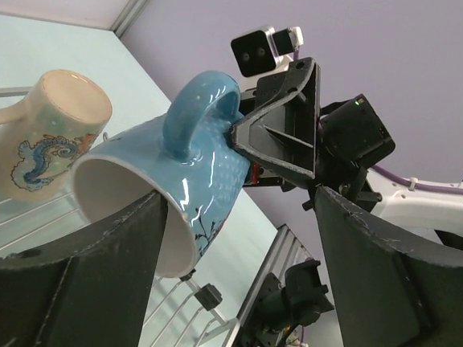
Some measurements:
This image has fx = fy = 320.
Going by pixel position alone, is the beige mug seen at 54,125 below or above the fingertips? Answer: In the image, the beige mug seen at 54,125 is above the fingertips.
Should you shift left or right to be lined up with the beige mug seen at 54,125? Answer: Confirmed: left.
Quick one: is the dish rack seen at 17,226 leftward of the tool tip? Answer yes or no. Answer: yes
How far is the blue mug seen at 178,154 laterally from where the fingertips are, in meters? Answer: 0.029 meters left, roughly.
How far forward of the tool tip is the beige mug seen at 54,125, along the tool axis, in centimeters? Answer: The beige mug seen at 54,125: 13.4 centimeters.
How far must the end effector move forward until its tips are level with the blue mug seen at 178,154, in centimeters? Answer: The blue mug seen at 178,154: 1.4 centimeters.
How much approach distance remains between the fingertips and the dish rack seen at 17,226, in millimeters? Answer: 94 millimeters or so.
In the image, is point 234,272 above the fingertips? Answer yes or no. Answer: No.
